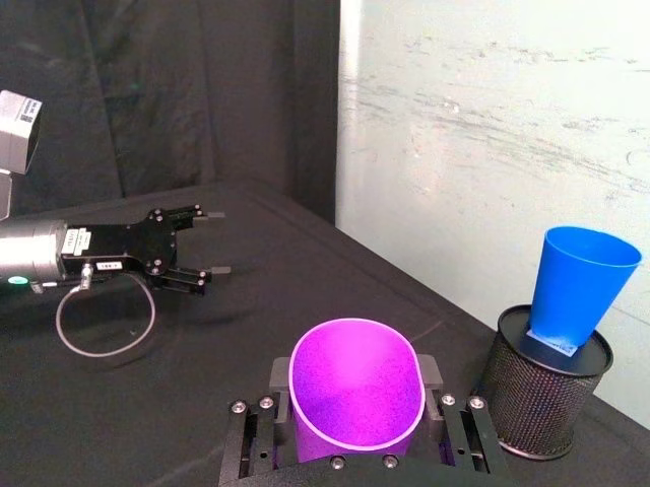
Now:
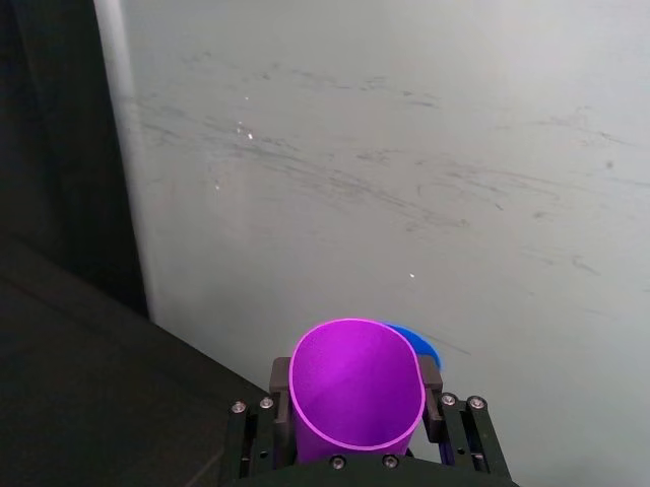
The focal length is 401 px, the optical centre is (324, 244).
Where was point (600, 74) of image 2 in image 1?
out of view
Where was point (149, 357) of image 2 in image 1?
[366, 266]
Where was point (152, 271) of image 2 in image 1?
[344, 229]
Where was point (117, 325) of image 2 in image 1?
[340, 243]
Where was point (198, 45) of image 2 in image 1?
[421, 31]
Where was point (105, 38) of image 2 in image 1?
[343, 30]
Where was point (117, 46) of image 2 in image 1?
[350, 37]
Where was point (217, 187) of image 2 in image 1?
[417, 155]
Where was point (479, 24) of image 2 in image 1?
out of view
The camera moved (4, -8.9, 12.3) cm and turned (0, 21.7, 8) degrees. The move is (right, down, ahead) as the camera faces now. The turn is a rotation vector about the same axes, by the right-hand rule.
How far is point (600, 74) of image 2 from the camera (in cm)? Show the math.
Match in image 1: out of view, so can't triangulate
Depth ≈ 38.7 cm
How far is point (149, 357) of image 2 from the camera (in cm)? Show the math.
Match in image 1: (366, 266)
Lens distortion: small
Without the rotation = (366, 266) rotated by (0, -21.7, -8) degrees = (214, 271)
Shift in y = 271 − 357 = -86 px
Pixels from centre = 271 − 244 = 27 px
Depth = (focal length × move down − pixels from centre × move ahead) / shift = (401 × (-8.9) − 27 × 12.3) / (-86) = (-3568.9 − 332.1) / (-86) = -3901 / (-86) = 45.4 cm
